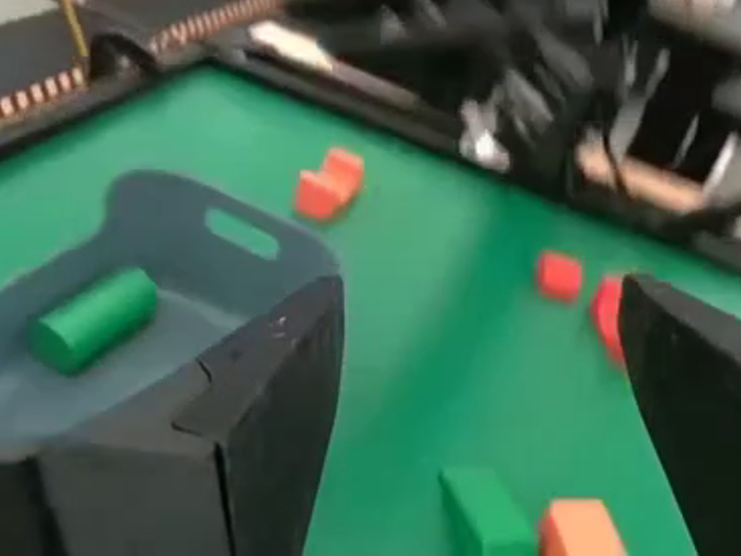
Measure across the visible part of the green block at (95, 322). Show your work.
Physical size ≈ 3.3 cm
Opposite edges: (78, 294), (111, 347)
Size in pixels = √((111 - 78)² + (347 - 294)²) = 62 px
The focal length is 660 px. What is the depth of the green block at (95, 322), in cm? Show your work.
Depth = focal length × physical size / size in pixels = 660 × 3.3 / 62 = 35.1 cm
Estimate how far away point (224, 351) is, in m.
0.077
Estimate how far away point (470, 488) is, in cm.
34.1
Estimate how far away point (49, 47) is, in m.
2.512
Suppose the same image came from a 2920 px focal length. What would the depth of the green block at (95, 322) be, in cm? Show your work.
Depth = focal length × physical size / size in pixels = 2920 × 3.3 / 62 = 155.4 cm
